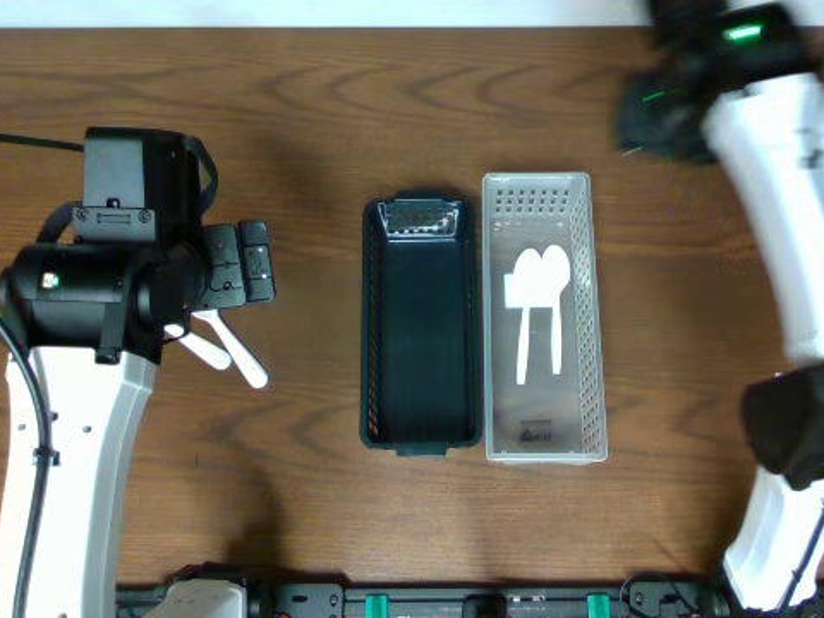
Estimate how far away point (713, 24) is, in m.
0.514
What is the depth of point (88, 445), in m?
0.403
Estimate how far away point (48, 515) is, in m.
0.393
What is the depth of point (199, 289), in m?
0.565
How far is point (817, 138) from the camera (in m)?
0.486
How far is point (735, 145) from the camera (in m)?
0.528
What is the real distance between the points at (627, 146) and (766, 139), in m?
0.230
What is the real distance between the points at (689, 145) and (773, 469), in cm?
29.2
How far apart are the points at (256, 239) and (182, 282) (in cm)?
15.4
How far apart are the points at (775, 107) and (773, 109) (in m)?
0.002
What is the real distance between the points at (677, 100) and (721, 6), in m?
0.076
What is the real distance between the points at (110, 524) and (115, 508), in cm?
0.9
